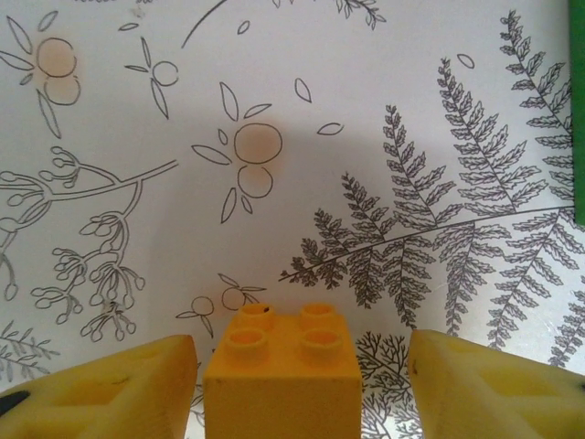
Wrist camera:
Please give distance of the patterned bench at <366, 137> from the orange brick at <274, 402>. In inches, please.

roughly 2.6 in

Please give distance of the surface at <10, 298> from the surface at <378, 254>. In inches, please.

roughly 4.2 in

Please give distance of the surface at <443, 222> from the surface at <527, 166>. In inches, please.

roughly 1.0 in

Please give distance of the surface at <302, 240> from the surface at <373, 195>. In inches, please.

roughly 0.9 in

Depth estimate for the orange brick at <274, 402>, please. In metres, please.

It's about 0.070 m away.

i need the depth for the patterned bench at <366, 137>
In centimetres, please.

About 9.4 cm.

